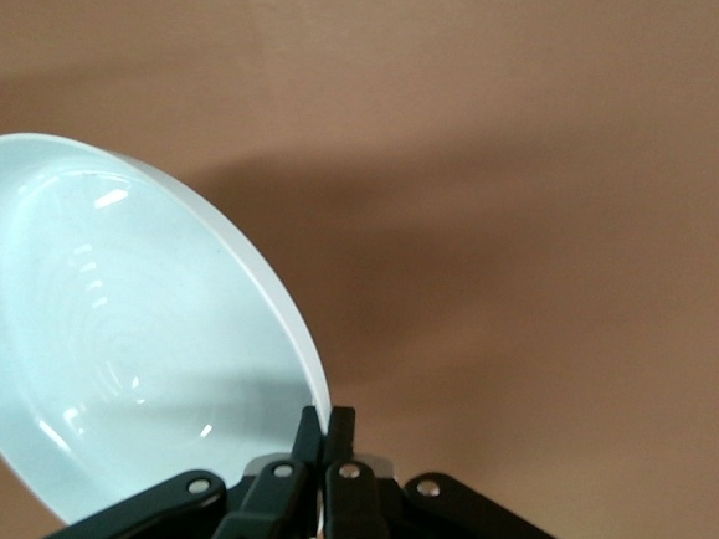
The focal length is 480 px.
Tell me if the pale blue plate seen at (126,337) is farther away than point (70,45). (Y/N) N
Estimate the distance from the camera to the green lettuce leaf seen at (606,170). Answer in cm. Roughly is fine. No green lettuce leaf in view
